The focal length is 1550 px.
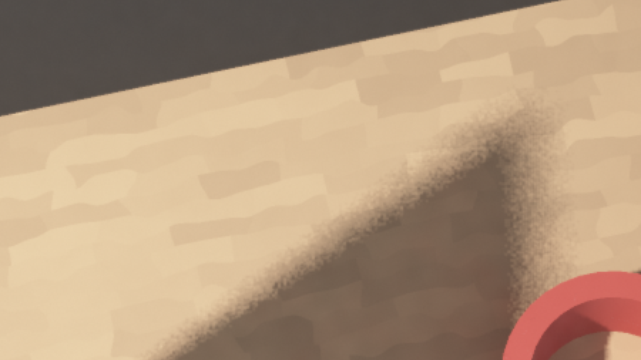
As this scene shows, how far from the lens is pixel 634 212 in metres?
0.763

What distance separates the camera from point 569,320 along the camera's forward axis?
0.711 meters

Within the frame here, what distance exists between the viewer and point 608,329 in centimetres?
73.7

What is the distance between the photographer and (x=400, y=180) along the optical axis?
788 mm

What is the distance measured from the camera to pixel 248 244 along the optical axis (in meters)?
0.785
